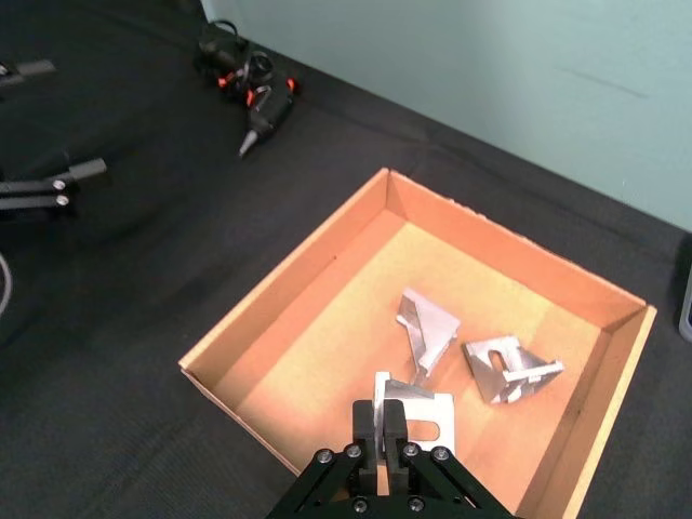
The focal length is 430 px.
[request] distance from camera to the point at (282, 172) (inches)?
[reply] Somewhere near 14.8 inches.
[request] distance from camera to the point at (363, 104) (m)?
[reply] Roughly 0.431 meters.
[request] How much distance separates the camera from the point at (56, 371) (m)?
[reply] That's 0.267 meters.
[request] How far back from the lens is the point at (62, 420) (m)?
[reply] Somewhere near 0.250 meters.
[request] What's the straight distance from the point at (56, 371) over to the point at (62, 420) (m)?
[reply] That's roughly 0.033 meters.
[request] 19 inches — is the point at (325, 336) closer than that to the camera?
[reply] yes
